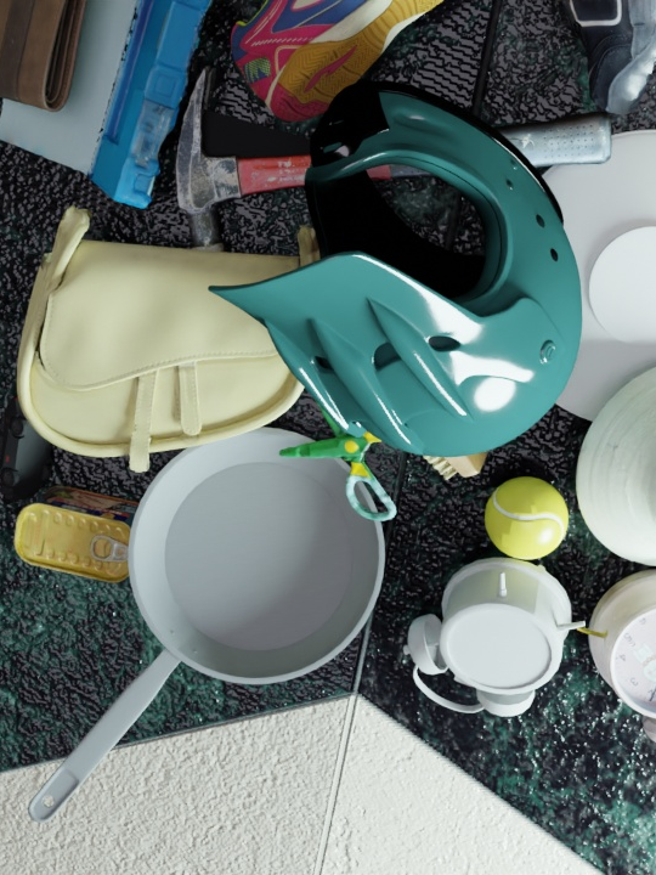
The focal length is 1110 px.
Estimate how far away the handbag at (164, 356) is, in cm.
84.2
